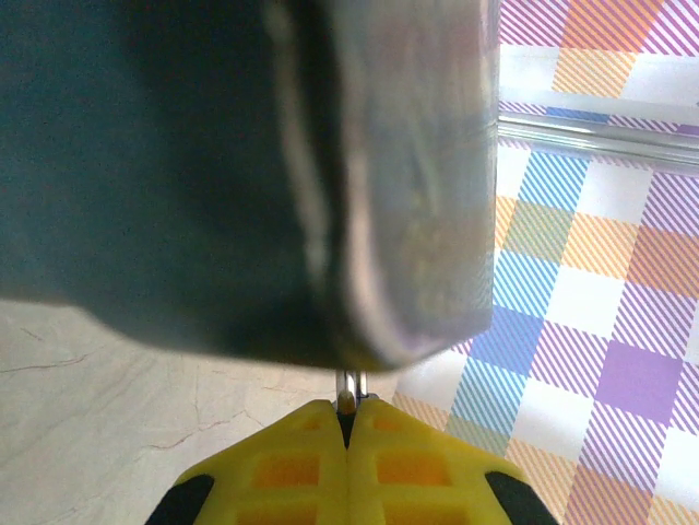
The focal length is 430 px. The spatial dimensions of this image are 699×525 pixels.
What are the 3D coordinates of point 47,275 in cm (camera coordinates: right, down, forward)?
(-7.5, 0.3, 10.8)

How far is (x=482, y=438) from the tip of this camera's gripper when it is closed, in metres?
0.60

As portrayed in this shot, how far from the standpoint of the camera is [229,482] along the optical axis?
0.06 meters

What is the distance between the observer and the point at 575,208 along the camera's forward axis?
660 mm

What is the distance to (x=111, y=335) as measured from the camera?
0.13 m

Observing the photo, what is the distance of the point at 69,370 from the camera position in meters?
0.12

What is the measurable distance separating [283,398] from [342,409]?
0.625 feet

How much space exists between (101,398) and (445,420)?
579 mm

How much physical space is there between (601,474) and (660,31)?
1.781ft

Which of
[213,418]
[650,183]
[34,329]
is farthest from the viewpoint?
[650,183]

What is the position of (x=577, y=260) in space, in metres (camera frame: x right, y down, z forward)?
(0.351, -0.005, 0.639)

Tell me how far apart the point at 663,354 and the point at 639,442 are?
0.397ft

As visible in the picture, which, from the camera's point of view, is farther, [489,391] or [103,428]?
[489,391]

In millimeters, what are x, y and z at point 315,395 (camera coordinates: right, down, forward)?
(-20, 96, 313)

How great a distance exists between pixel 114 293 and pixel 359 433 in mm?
81

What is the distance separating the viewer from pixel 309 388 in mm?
298

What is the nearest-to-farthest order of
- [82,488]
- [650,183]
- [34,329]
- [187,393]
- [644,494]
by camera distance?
1. [34,329]
2. [82,488]
3. [187,393]
4. [644,494]
5. [650,183]

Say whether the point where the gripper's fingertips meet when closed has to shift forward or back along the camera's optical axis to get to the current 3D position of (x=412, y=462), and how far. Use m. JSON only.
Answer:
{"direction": "back", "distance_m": 0.022}

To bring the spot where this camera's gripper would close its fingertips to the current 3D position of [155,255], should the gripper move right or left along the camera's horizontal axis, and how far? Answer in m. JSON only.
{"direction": "left", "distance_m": 0.050}

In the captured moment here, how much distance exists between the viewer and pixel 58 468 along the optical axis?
129 mm

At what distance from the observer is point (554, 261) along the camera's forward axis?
0.65 meters

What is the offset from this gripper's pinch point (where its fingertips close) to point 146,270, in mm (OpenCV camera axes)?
(-53, -33, 21)

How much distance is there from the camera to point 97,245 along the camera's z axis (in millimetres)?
107

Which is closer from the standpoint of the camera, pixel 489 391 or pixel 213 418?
pixel 213 418

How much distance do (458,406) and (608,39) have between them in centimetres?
51.4

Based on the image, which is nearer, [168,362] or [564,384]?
[168,362]

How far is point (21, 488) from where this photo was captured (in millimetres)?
119
